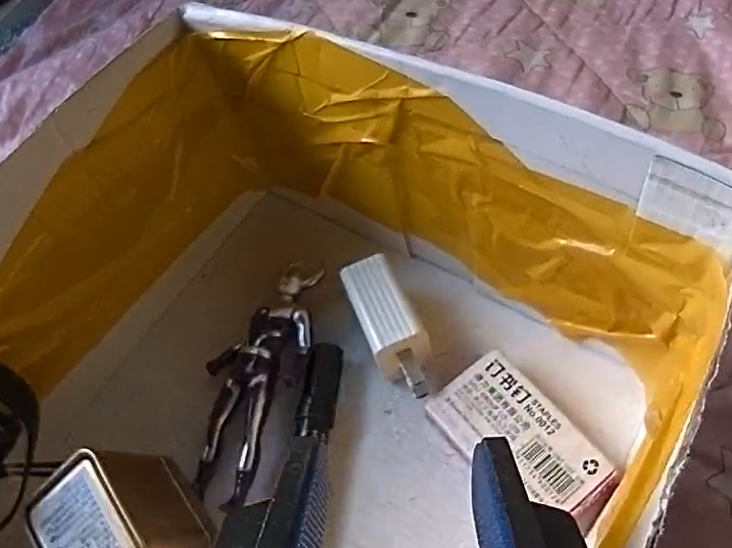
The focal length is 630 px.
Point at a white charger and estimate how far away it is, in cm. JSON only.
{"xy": [386, 313], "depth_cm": 24.3}
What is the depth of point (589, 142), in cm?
16.6
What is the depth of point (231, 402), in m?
0.253
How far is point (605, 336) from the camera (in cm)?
23.7
